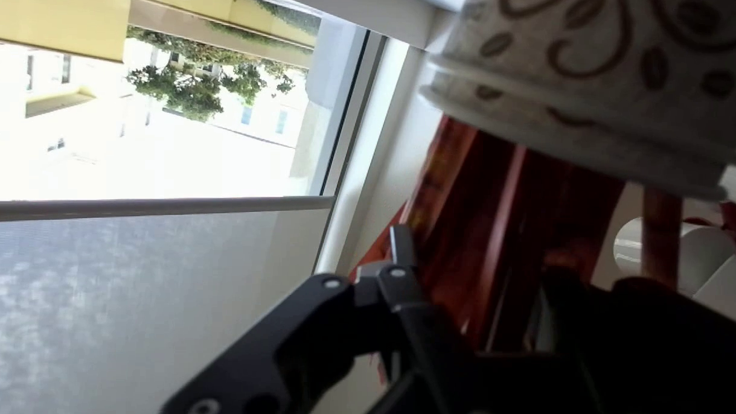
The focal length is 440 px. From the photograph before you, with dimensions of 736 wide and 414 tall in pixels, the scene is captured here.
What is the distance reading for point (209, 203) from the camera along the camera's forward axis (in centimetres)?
100.5

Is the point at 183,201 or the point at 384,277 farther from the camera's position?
the point at 183,201

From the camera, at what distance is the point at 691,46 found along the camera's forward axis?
0.265ft

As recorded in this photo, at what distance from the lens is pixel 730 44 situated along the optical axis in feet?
0.27

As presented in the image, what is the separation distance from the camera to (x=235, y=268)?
45.69 inches

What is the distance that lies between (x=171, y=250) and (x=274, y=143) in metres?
0.46

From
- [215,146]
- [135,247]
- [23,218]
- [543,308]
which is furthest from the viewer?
[215,146]

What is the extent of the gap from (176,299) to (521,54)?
1.13 m

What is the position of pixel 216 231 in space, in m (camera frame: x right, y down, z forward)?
(-0.364, 0.059, 1.066)

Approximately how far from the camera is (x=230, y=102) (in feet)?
3.95

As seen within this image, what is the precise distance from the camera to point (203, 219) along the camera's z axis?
1.02 meters

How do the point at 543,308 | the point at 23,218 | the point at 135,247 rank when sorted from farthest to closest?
the point at 135,247 > the point at 23,218 > the point at 543,308

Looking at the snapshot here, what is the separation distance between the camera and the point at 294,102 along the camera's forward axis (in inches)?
52.51

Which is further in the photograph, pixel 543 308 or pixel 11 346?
pixel 11 346

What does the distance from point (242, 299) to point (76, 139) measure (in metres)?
0.56

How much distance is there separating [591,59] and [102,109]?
3.605ft

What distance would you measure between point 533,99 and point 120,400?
4.248ft

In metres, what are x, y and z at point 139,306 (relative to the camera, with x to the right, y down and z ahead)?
(-0.523, 0.227, 1.017)

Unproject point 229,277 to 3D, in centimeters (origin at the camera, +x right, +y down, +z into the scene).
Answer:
(-36.0, 18.5, 115.7)

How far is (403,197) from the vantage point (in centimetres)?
123.2

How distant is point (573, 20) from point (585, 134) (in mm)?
22

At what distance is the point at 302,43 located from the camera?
1268 mm

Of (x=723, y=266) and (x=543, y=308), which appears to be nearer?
(x=543, y=308)
